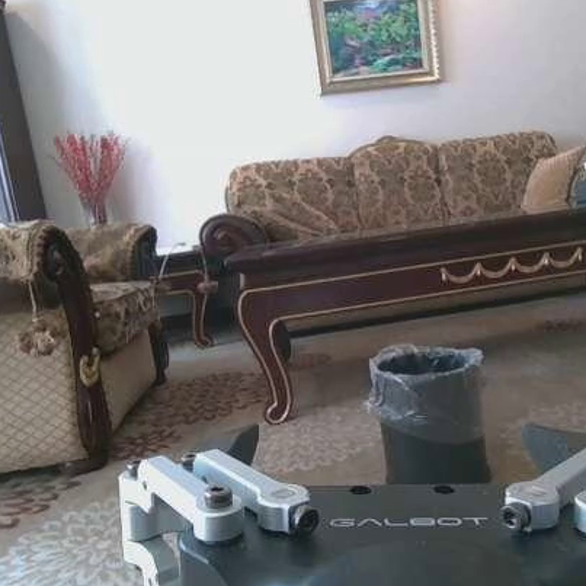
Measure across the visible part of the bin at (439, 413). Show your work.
Real size ≈ 21.2 cm
Edges: (376, 418), (482, 411)
Size in pixels = √((482 - 376)² + (418 - 411)²) = 106 px
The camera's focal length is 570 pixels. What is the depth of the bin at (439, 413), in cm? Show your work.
Depth = focal length × real size / size in pixels = 570 × 21.2 / 106 = 114.0 cm
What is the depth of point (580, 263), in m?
1.758
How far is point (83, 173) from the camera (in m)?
3.322
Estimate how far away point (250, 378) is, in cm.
224.8
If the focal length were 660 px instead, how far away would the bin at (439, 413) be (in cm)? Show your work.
Depth = focal length × real size / size in pixels = 660 × 21.2 / 106 = 132.0 cm
